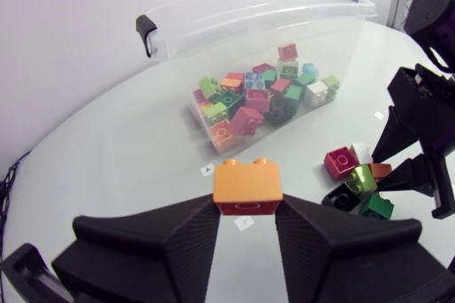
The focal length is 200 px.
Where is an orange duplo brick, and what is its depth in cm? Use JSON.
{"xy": [247, 185], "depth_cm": 9.1}
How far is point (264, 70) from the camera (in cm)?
18.4
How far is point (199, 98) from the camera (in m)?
0.170
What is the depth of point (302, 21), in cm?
14.6
